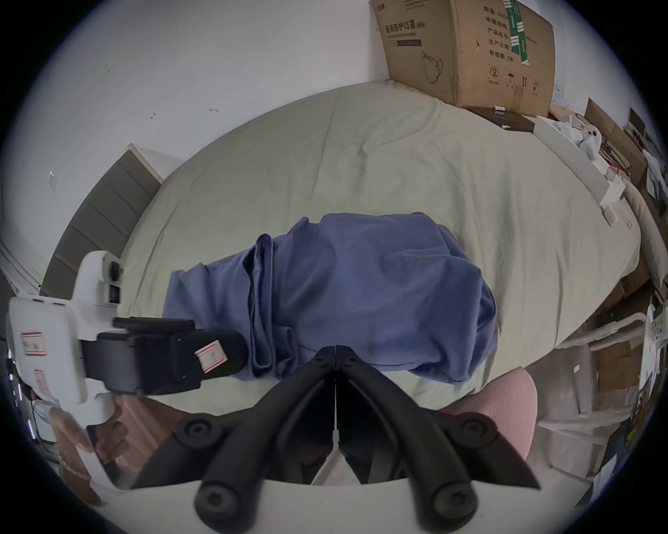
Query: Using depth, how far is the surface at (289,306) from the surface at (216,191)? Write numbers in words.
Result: forty-three centimetres
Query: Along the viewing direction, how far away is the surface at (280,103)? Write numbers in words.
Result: seventy-six centimetres
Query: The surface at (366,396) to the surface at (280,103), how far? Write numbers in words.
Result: one hundred seventeen centimetres
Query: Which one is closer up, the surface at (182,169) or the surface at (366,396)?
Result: the surface at (366,396)
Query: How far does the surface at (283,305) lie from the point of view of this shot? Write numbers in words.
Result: sixteen centimetres
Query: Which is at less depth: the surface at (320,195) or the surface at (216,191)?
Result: the surface at (320,195)
